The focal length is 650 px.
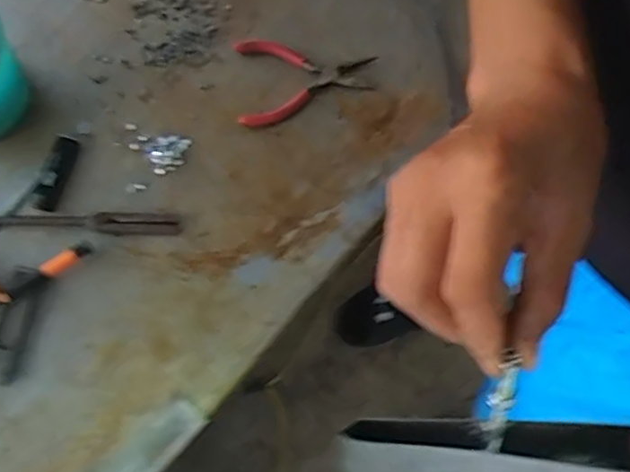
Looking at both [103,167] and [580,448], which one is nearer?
[580,448]

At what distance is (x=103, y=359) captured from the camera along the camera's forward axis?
0.598m

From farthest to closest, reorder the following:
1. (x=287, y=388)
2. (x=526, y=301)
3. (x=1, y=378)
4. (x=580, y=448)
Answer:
(x=287, y=388)
(x=1, y=378)
(x=580, y=448)
(x=526, y=301)

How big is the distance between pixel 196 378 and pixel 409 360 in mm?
829

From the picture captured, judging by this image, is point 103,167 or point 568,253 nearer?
point 568,253

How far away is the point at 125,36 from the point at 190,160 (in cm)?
16.6

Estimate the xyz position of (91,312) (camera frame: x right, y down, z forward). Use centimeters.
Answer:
(-21.2, 7.3, 60.7)

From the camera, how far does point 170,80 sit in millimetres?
693

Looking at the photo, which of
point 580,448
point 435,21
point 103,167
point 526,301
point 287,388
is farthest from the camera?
point 287,388

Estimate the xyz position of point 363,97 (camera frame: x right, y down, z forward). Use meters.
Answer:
(0.051, -0.146, 0.696)

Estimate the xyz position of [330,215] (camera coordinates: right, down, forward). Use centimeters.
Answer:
(1.5, -2.0, 65.6)

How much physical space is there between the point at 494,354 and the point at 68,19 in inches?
24.93

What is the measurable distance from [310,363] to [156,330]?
30.21 inches

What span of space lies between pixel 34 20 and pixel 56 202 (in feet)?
0.714

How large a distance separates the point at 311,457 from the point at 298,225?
31.68 inches

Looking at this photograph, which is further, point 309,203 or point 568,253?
point 309,203

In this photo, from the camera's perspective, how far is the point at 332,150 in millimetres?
674

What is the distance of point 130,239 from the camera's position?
631 mm

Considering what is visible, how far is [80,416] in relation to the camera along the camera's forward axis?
1.907 ft

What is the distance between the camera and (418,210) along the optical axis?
0.276 m

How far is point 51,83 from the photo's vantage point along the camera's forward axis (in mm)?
674

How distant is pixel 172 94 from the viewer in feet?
2.257

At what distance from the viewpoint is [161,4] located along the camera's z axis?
71.7 centimetres
